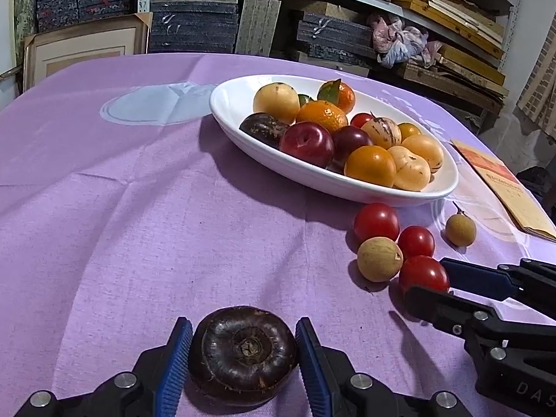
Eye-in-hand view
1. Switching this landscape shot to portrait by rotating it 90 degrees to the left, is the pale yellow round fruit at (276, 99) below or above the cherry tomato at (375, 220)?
below
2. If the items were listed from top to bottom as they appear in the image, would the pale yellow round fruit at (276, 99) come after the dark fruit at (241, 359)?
no
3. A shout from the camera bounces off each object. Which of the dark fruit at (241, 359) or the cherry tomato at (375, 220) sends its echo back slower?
the cherry tomato
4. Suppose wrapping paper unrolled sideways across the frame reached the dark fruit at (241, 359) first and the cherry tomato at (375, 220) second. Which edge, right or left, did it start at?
left
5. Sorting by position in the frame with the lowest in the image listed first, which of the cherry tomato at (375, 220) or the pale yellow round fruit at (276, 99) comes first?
the cherry tomato
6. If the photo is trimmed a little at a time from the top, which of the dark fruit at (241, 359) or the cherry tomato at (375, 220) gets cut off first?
the cherry tomato
